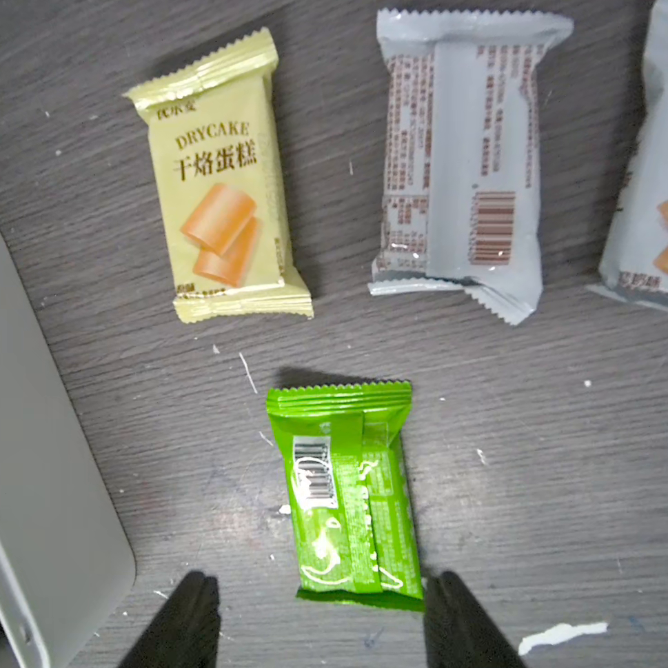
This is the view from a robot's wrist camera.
1. Suppose someone rolled the yellow packet at pixel [204, 108] directly at the green packet at pixel [333, 424]. Would it head toward the right or left of the photo?
A. left
B. right
B
2. To find the yellow packet at pixel [204, 108] in a copy of this photo rotated 180 degrees, should you look on the left or right?
A. right
B. left
A
